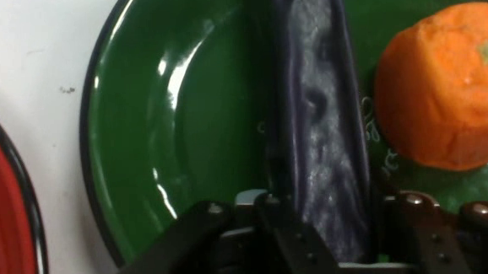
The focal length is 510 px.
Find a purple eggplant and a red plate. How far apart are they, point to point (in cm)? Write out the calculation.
Purple eggplant: pixel (322, 149), depth ≈ 16.8 cm
Red plate: pixel (7, 260), depth ≈ 20.4 cm
Offset in the image plane ≈ 12.9 cm
Depth offset = 20.4 − 16.8 = 3.6 cm
Distance = √(offset in the image plane² + depth offset²) = √(12.9² + 3.6²) = 13.4 cm
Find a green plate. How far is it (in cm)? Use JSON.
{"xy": [178, 96], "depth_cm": 23.6}
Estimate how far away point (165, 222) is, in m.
0.21
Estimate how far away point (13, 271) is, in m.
0.20
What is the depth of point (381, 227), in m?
0.15
